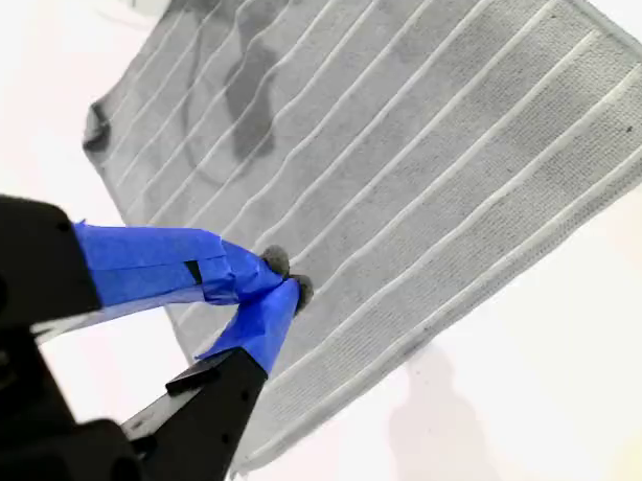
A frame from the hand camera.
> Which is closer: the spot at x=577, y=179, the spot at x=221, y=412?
The spot at x=221, y=412.
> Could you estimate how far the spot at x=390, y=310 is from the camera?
Approximately 240 mm.
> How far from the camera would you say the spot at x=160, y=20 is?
Approximately 332 mm.
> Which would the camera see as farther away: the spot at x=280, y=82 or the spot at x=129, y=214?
The spot at x=129, y=214.
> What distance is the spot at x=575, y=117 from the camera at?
Approximately 201 mm.
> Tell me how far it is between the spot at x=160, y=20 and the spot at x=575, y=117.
Approximately 277 mm.
